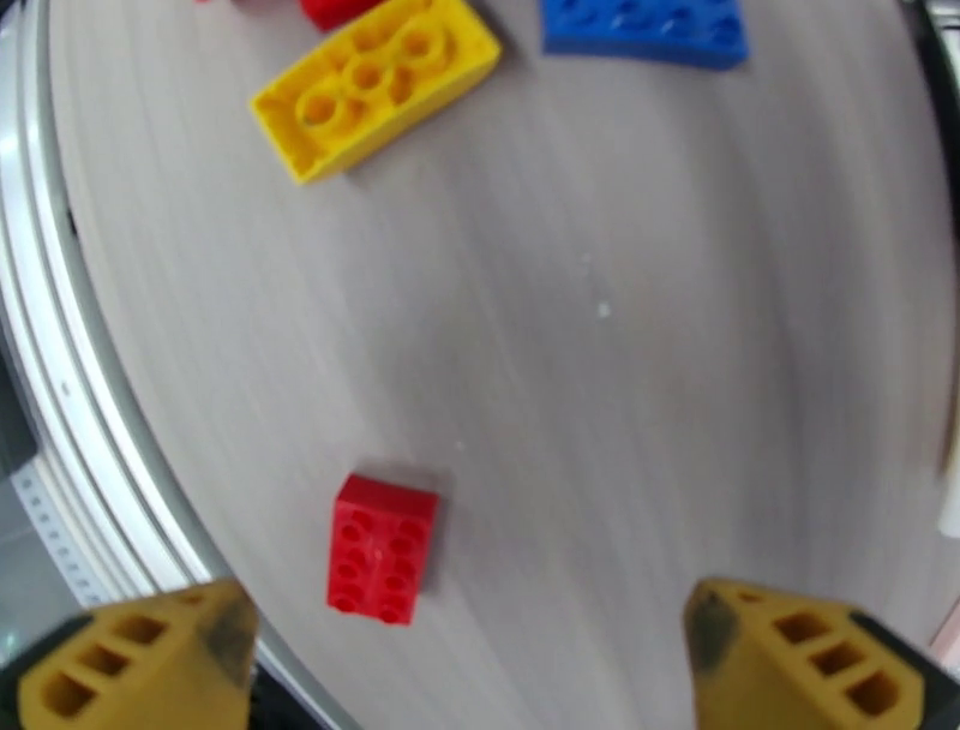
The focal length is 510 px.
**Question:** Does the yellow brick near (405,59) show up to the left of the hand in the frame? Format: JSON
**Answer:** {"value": true}

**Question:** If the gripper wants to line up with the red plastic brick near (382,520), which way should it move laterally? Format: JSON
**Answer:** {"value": "left"}

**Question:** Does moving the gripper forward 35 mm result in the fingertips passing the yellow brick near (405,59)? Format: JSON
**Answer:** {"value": false}

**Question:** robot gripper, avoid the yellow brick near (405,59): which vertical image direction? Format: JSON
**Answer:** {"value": "down"}

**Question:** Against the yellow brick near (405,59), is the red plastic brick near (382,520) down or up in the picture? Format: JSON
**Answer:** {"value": "down"}

